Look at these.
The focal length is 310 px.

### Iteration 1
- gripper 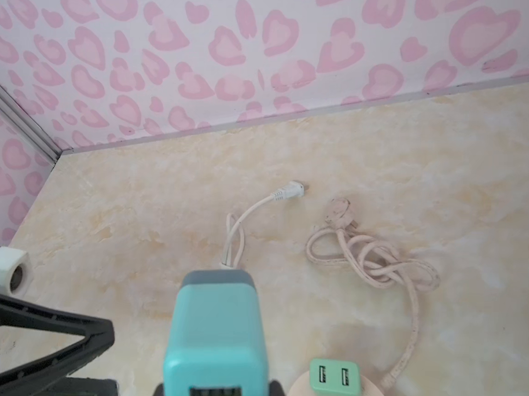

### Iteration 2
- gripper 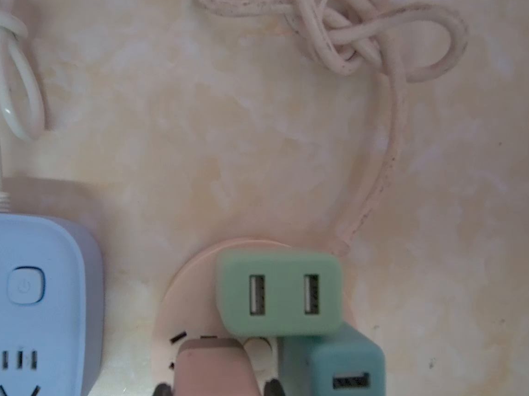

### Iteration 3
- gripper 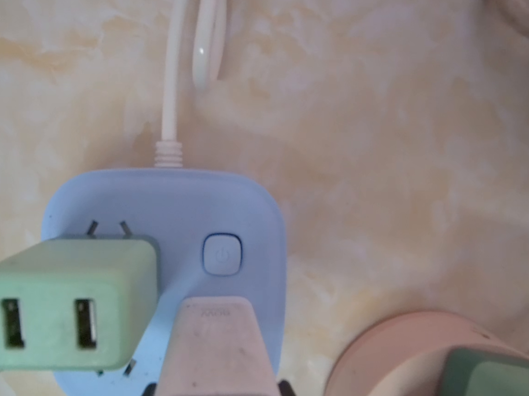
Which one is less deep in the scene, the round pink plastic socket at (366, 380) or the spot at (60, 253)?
the spot at (60, 253)
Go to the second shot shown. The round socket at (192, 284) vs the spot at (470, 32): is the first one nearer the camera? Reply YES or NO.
YES
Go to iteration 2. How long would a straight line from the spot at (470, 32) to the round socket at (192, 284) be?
21 centimeters
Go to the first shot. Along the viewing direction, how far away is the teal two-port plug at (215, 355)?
7 centimeters
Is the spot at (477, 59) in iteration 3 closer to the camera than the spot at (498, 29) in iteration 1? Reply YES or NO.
YES
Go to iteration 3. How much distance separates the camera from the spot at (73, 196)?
11 centimeters
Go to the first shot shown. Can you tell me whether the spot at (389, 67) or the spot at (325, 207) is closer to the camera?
the spot at (325, 207)
